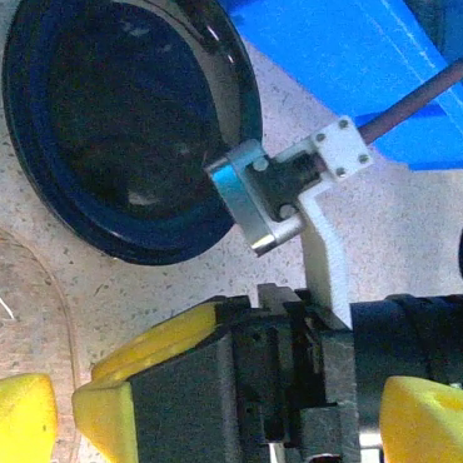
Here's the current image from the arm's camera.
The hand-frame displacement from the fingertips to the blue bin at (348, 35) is 7.1 centimetres to the right, 4.3 centimetres up and 22.0 centimetres forward.
